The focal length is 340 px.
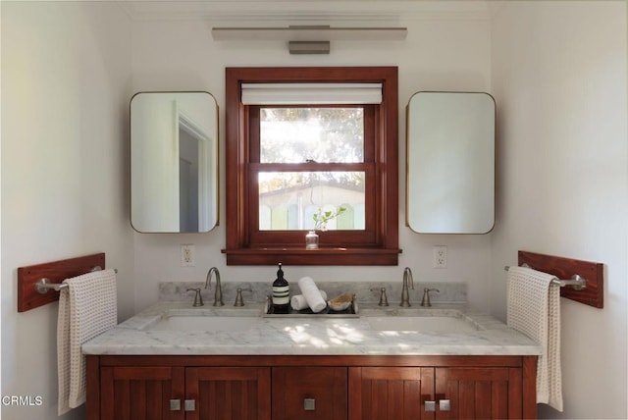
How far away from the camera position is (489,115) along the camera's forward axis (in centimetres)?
173

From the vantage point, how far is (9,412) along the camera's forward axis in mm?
1131

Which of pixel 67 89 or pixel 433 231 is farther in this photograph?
pixel 433 231

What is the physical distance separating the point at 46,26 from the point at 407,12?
1.67m

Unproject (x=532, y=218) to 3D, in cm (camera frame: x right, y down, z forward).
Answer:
(98, 4, 151)

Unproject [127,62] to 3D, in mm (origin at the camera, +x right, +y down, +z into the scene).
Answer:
(-1018, -804, 1832)

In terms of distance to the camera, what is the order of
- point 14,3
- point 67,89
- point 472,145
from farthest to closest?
point 472,145 → point 67,89 → point 14,3

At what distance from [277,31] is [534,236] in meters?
1.61

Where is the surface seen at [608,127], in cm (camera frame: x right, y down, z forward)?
(98, -28, 112)

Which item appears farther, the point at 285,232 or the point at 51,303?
the point at 285,232

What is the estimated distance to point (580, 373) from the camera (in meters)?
1.27

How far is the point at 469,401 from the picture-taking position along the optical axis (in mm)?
1290

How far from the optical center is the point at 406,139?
1.81m

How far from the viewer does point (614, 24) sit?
110cm

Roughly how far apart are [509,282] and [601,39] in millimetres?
981

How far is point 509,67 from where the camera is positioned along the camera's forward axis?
5.50 feet

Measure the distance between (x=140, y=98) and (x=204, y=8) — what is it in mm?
602

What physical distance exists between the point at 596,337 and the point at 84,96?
2.26 meters

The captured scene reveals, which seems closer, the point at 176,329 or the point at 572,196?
the point at 572,196

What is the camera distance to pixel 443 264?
1.88 m

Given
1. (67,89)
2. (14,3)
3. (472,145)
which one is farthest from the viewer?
(472,145)

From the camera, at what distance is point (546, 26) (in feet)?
4.64

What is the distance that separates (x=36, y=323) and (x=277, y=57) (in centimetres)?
163
